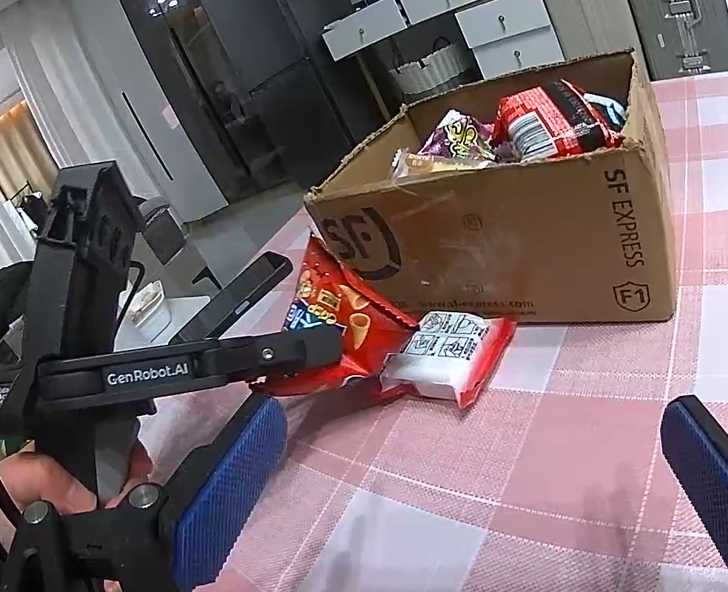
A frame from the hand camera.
Q1. For my depth test, please say which of the spot at pixel (704, 140) and the spot at pixel (542, 266) is the farther object.
A1. the spot at pixel (704, 140)

Q2. For my depth test, please say which of the spot at pixel (129, 89) and the spot at pixel (356, 64) is the farther object.
A2. the spot at pixel (129, 89)

Q3. For my depth test, please say which of the spot at pixel (235, 142) and the spot at pixel (311, 6) is the farther object.
A3. the spot at pixel (235, 142)

